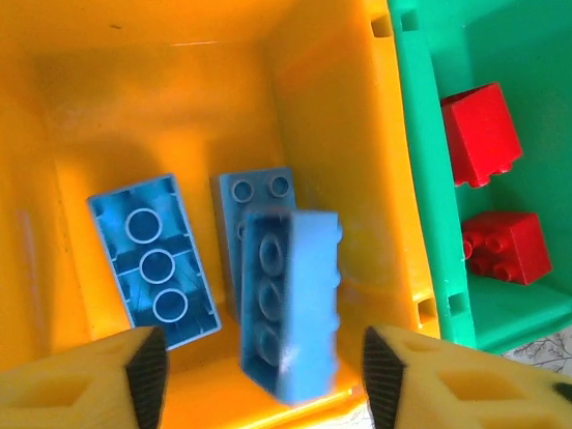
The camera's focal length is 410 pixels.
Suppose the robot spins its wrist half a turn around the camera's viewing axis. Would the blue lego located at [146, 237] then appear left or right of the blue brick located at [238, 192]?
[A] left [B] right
[B]
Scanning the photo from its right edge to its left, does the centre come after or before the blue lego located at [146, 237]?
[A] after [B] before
[B]
